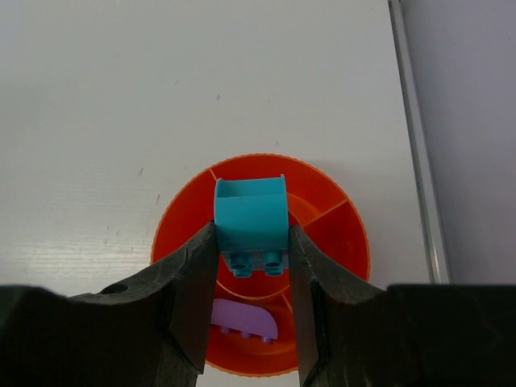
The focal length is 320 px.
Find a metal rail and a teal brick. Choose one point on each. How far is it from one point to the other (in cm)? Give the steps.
Metal rail: at (415, 145), depth ≈ 34.9 cm
Teal brick: at (251, 222), depth ≈ 14.0 cm
Difference across the image ≈ 18.5 cm
Depth difference = 34.9 − 14.0 = 20.9 cm
Distance = √(difference across the image² + depth difference²) = √(18.5² + 20.9²) = 27.9 cm
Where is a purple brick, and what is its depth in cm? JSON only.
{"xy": [243, 322], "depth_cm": 22.9}
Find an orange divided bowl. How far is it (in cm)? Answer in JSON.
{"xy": [330, 234], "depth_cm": 23.6}
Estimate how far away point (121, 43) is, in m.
0.383
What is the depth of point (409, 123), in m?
0.356
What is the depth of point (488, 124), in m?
0.276
